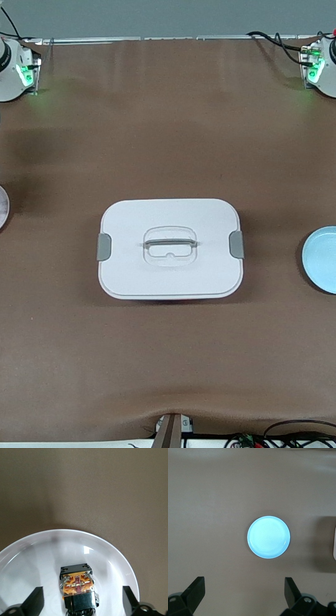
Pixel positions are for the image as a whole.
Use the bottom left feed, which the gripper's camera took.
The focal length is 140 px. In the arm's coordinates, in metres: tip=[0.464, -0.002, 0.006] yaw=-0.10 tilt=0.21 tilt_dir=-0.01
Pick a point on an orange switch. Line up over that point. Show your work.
Orange switch: at (77, 584)
Spot straight below the gripper: (82, 590)
Error right in the picture ~ -0.007 m
Error up in the picture ~ 0.013 m
Picture right, in the arm's axes = (cos(yaw), sin(yaw)) = (cos(-0.10), sin(-0.10)) = (0.995, -0.100)
Picture up, in the arm's axes = (-sin(yaw), cos(yaw)) = (0.100, 0.995)
Move = error right * picture right + error up * picture up = -0.007 * (0.995, -0.100) + 0.013 * (0.100, 0.995) = (-0.006, 0.014) m
Goal = tip + move = (0.464, -0.002) + (-0.006, 0.014) = (0.458, 0.012) m
Length of the move = sqrt((-0.006)**2 + 0.014**2) = 0.015 m
Lined up before the move (within 0.02 m)? 0.015 < 0.02, so yes
